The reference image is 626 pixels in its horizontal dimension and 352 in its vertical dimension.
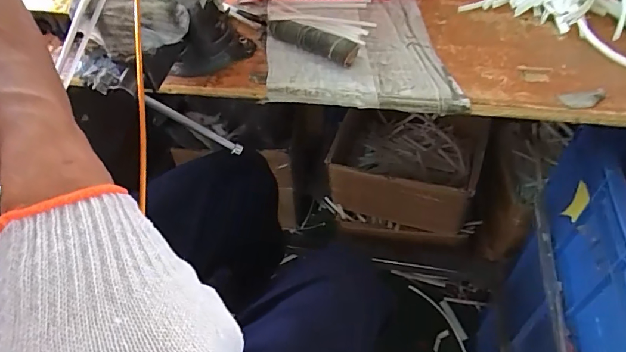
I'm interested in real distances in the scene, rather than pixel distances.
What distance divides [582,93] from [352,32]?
255 mm

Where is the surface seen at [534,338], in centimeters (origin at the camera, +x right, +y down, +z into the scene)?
(36.7, 27.0, 73.3)

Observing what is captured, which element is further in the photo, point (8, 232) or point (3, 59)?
point (3, 59)

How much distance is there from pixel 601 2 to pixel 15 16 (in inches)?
24.29

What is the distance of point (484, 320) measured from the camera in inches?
40.55

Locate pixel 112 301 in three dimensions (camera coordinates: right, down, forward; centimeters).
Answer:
(-7.0, 4.4, 14.7)

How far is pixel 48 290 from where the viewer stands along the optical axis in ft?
0.467

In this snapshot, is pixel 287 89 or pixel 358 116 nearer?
pixel 287 89

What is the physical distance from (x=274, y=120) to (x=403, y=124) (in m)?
0.357

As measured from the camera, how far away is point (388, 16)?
1.810 feet

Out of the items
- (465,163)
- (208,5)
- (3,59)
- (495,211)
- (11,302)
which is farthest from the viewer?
(465,163)

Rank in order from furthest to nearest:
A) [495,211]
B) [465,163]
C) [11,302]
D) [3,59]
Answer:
[465,163] > [495,211] > [3,59] > [11,302]

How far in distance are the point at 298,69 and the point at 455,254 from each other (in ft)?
2.365

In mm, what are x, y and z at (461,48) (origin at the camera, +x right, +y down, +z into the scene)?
(173, -150, 508)

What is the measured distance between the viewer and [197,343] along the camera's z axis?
0.153 m

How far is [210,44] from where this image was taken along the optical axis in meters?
0.493

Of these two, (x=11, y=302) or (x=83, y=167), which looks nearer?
(x=11, y=302)

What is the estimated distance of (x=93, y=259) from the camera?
152 mm

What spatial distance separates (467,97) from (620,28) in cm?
21.2

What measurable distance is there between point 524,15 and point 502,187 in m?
0.502

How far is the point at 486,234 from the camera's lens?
1.001m

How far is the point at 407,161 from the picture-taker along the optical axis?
1080 millimetres

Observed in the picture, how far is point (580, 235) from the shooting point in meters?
0.573
